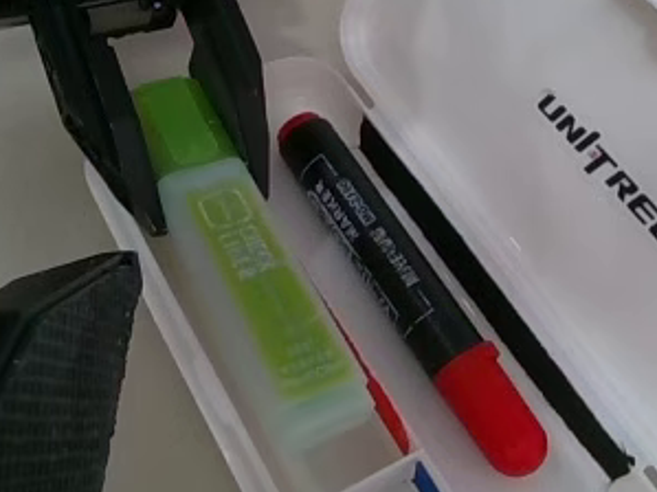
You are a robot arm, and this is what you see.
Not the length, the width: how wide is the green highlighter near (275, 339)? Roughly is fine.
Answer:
Around 1 in.
